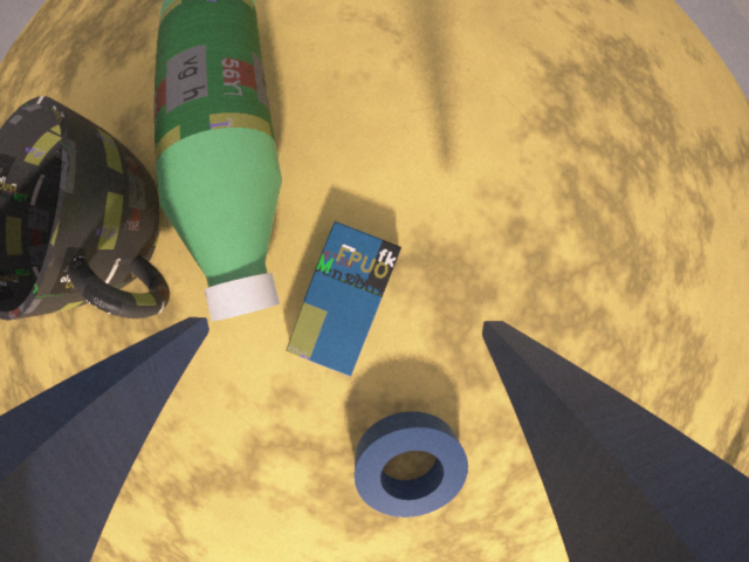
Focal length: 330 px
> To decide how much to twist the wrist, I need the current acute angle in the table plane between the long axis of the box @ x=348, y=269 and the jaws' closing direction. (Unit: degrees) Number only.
69
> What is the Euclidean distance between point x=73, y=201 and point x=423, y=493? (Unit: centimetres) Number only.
20.2
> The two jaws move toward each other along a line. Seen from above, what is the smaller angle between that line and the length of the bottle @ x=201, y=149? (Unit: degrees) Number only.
76
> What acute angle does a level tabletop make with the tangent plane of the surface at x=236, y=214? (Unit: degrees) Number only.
40
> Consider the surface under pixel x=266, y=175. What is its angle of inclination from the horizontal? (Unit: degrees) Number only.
68
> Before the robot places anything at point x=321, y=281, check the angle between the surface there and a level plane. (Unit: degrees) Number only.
0
